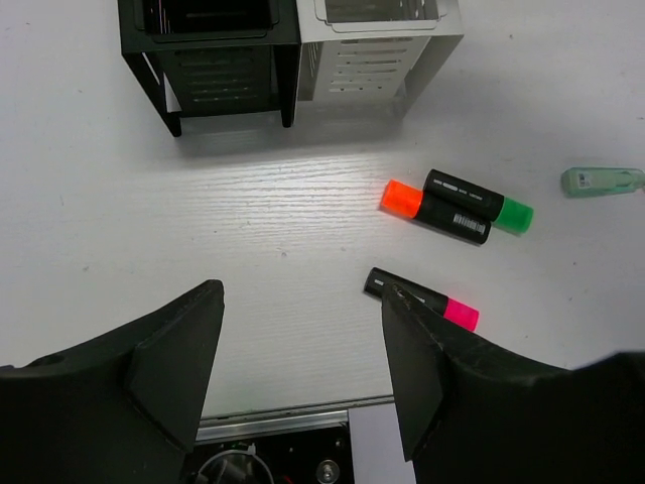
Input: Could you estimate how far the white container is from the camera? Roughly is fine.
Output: Approximately 276 millimeters
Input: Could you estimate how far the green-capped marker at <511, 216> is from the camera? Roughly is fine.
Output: Approximately 367 millimeters
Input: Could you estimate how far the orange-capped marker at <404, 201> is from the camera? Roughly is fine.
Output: Approximately 357 millimeters
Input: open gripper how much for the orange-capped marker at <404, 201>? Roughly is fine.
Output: Approximately 26 millimeters
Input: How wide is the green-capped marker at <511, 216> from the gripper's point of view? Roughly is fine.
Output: Approximately 25 millimeters
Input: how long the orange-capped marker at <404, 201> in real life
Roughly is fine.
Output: Approximately 106 millimeters
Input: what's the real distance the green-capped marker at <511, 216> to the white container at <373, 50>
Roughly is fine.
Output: Approximately 201 millimeters
